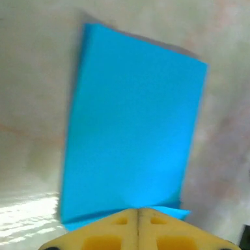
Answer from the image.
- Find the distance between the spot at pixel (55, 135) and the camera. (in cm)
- About 11.6 cm.
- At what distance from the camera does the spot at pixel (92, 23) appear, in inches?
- Approximately 4.7 in.
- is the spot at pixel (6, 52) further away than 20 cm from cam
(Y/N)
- N
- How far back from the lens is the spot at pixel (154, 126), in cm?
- It's roughly 15.8 cm from the lens.
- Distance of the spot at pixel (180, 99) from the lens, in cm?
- That's 17.1 cm.
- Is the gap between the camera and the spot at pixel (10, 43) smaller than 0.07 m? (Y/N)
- N
